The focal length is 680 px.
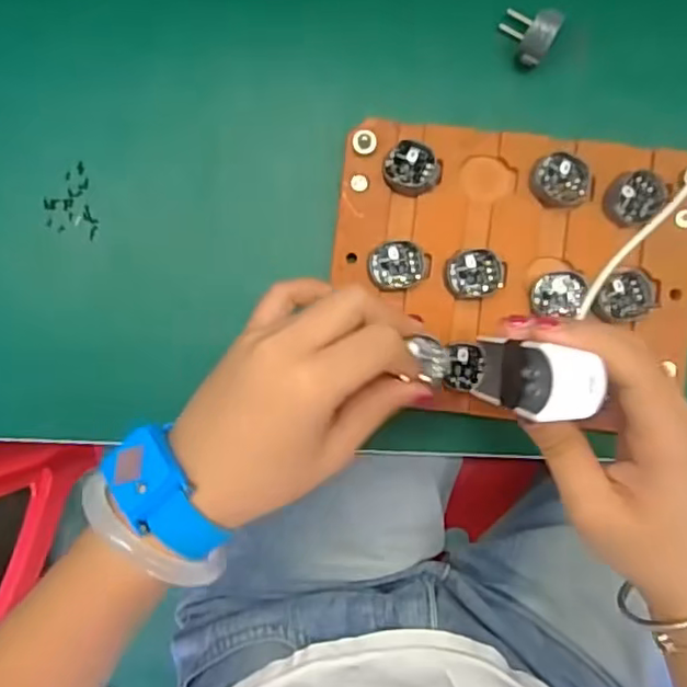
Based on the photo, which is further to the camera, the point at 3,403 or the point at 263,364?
the point at 3,403

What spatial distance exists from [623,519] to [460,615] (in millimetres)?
230

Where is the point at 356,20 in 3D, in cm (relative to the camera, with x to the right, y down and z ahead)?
(0.7, -18.3, 38.1)

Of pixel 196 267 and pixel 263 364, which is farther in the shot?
pixel 196 267

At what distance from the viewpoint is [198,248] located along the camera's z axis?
0.39 meters

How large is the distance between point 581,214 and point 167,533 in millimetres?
257

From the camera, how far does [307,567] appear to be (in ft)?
1.51

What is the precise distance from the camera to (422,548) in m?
0.49

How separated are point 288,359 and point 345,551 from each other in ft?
0.80

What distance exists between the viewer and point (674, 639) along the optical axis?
299 millimetres

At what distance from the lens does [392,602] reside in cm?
42.4

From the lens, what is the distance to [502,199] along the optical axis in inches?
14.14

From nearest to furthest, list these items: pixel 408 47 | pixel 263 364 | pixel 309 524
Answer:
pixel 263 364 → pixel 408 47 → pixel 309 524

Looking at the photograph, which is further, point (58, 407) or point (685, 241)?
point (58, 407)

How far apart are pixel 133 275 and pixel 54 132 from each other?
97 millimetres

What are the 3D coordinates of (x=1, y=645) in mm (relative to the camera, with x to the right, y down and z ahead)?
(-141, 125, 280)

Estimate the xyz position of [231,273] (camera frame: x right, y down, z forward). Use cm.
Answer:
(-6.4, -4.0, 38.7)

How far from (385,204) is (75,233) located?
174 millimetres

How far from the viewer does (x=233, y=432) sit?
266 mm

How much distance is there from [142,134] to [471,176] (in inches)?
7.41

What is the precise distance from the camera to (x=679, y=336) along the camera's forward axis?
0.35 metres

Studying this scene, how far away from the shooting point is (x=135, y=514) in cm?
26.4

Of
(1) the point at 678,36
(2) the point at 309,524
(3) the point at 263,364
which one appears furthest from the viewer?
(2) the point at 309,524
